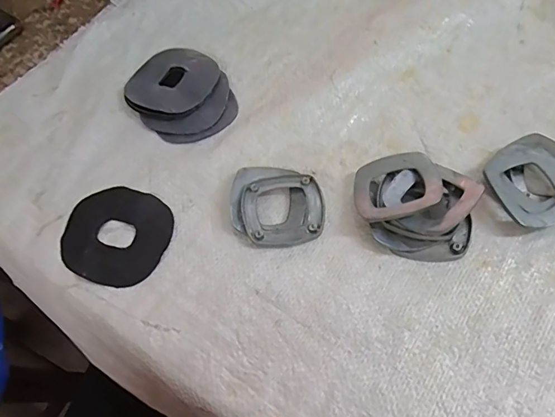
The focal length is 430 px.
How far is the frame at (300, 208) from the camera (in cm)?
33.5
